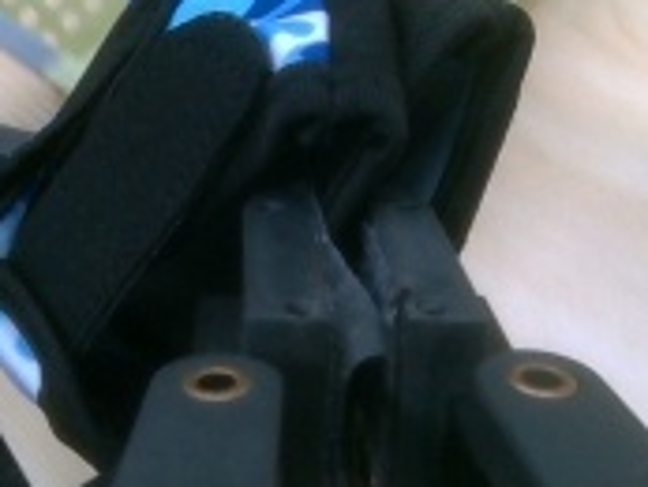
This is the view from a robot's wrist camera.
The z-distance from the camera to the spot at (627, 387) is 21.4 cm.
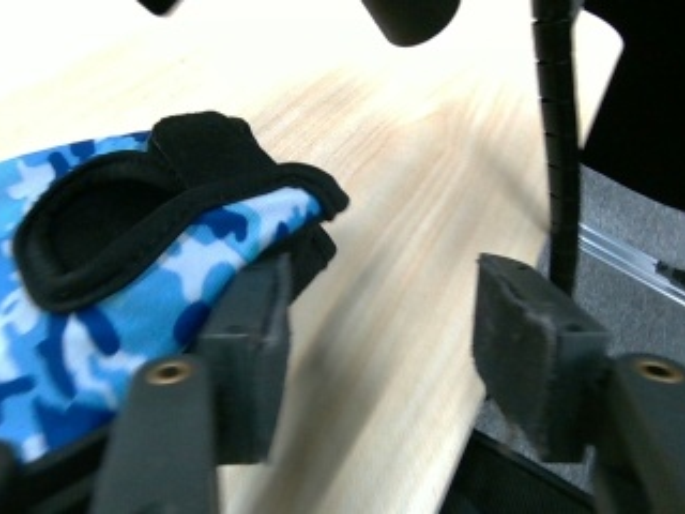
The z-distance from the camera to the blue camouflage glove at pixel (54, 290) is 9.1 cm.
